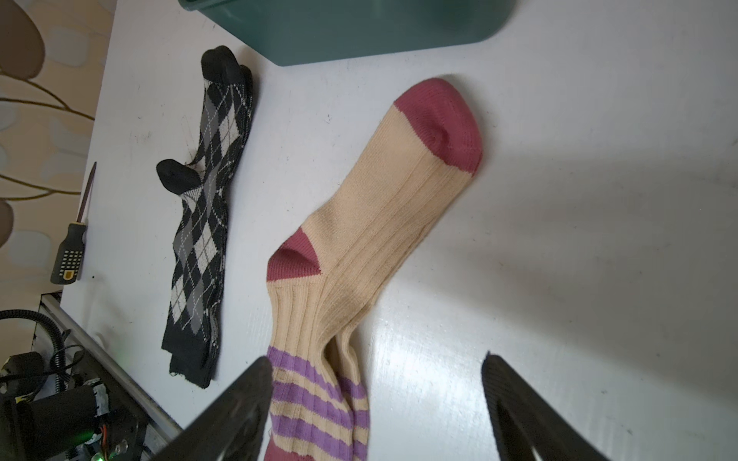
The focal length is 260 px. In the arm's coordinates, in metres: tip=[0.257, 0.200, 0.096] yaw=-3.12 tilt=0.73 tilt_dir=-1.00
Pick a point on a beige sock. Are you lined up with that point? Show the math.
Beige sock: at (331, 267)
Going straight down, the gripper lands at: (431, 321)
Gap right in the image ≈ -0.076 m
Gap up in the image ≈ 0.033 m
Image right, in the arm's axes = (cos(yaw), sin(yaw)) = (cos(-3.12), sin(-3.12)) = (-1.000, -0.022)
Image up, in the arm's axes = (-sin(yaw), cos(yaw)) = (0.022, -1.000)
Move = gap right · image right + gap up · image up = -0.076 · (-1.000, -0.022) + 0.033 · (0.022, -1.000) = (0.077, -0.031) m
Target = tip + move = (0.257, 0.200) + (0.077, -0.031) = (0.334, 0.169) m
Distance to move = √(0.077² + (-0.031)²) = 0.083 m
Lined up (within 0.02 m)? 0.083 ≥ 0.02, so no
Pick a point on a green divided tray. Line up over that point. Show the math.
Green divided tray: at (296, 31)
Going straight down, the gripper lands at: (431, 321)
Gap right in the image ≈ -0.083 m
Gap up in the image ≈ 0.195 m
Image right, in the arm's axes = (cos(yaw), sin(yaw)) = (cos(-3.12), sin(-3.12)) = (-1.000, -0.022)
Image up, in the arm's axes = (-sin(yaw), cos(yaw)) = (0.022, -1.000)
Move = gap right · image right + gap up · image up = -0.083 · (-1.000, -0.022) + 0.195 · (0.022, -1.000) = (0.087, -0.193) m
Target = tip + move = (0.257, 0.200) + (0.087, -0.193) = (0.344, 0.007) m
Distance to move = √(0.087² + (-0.193)²) = 0.212 m
Lined up to begin with (within 0.02 m)? 0.212 ≥ 0.02, so no
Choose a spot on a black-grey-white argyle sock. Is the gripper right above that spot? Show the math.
Black-grey-white argyle sock: at (198, 181)
Going straight down, the gripper lands at: (431, 321)
Gap right in the image ≈ -0.245 m
Gap up in the image ≈ 0.117 m
Image right, in the arm's axes = (cos(yaw), sin(yaw)) = (cos(-3.12), sin(-3.12)) = (-1.000, -0.022)
Image up, in the arm's axes = (-sin(yaw), cos(yaw)) = (0.022, -1.000)
Move = gap right · image right + gap up · image up = -0.245 · (-1.000, -0.022) + 0.117 · (0.022, -1.000) = (0.248, -0.112) m
Target = tip + move = (0.257, 0.200) + (0.248, -0.112) = (0.505, 0.088) m
Distance to move = √(0.248² + (-0.112)²) = 0.272 m
Lined up (within 0.02 m)? 0.272 ≥ 0.02, so no
